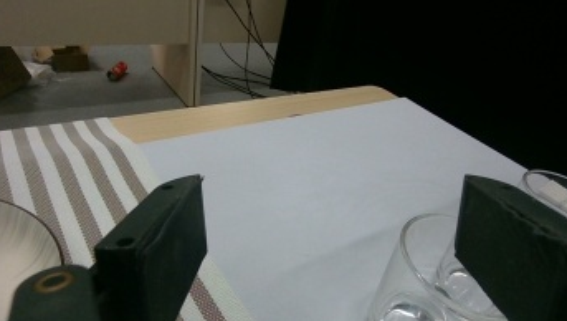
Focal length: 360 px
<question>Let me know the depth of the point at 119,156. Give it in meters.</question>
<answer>0.349</answer>
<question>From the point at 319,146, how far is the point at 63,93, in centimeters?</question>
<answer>174.9</answer>
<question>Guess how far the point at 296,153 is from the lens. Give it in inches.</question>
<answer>16.2</answer>
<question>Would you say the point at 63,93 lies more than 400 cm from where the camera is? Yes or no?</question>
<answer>No</answer>
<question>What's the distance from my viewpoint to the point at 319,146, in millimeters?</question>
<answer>432</answer>
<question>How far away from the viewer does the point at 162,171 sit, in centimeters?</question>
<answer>34.3</answer>
